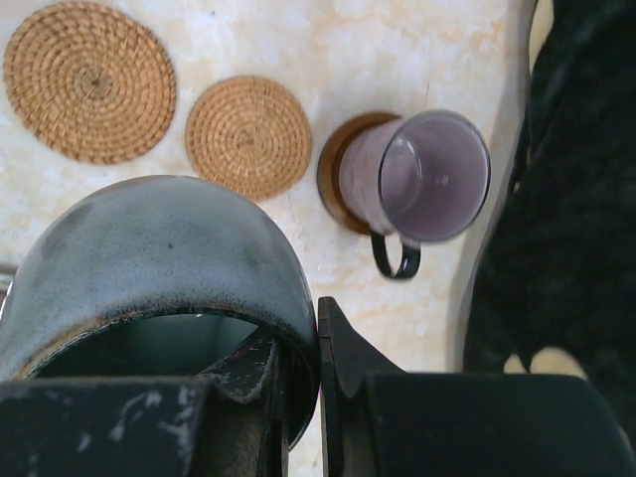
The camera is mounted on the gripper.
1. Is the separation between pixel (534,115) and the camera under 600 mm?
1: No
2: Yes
2
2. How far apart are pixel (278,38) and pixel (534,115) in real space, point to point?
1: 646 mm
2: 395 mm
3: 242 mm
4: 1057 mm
3
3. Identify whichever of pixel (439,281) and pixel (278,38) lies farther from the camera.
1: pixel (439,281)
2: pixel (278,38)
1
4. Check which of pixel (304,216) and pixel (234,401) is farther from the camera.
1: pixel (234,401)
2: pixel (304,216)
2
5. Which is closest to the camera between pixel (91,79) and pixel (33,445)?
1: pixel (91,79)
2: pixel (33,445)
2
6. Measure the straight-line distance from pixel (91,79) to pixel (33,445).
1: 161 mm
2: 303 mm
2
